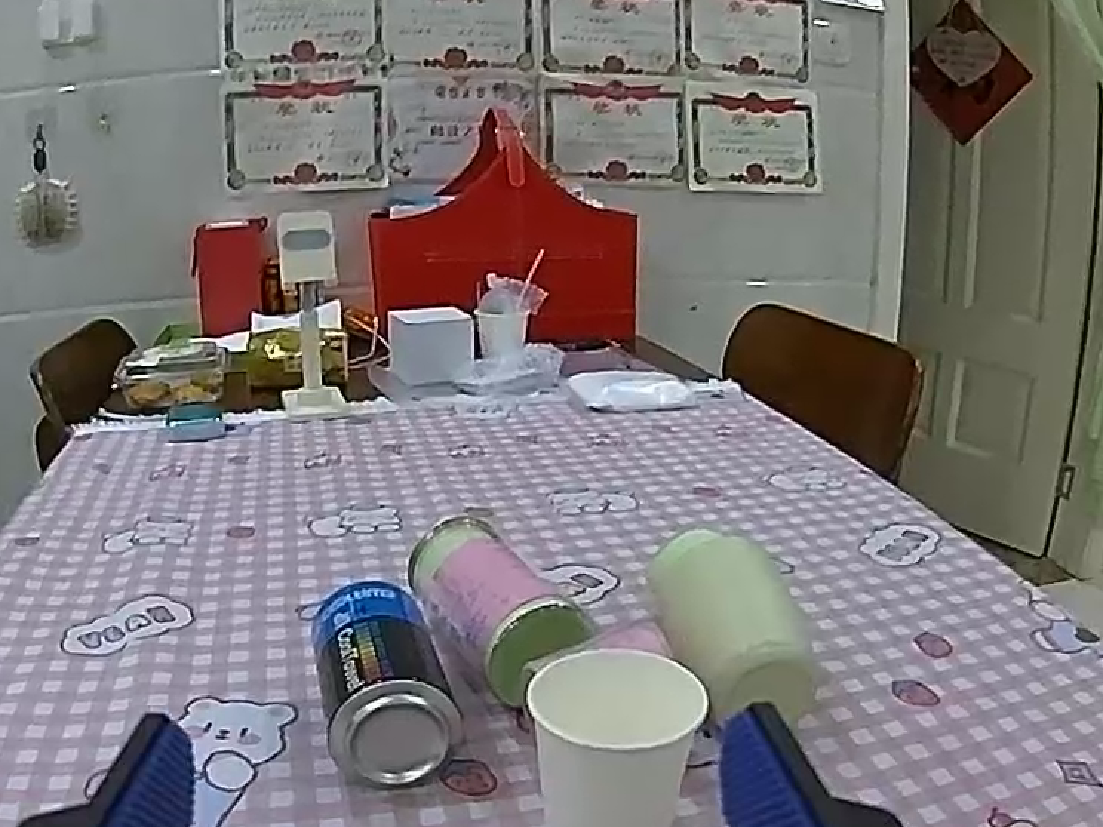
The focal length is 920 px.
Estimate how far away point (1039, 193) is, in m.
2.026
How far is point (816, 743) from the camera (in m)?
0.460
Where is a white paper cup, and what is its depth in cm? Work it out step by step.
Pixel: (613, 716)
Edge pixels: (540, 767), (684, 767)
Size in pixels = 684 - 540 = 144 px
Actual size ≈ 5.7 cm
Depth = focal length * actual size / size in pixels = 920 * 5.7 / 144 = 36.4 cm
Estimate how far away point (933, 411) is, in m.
2.488
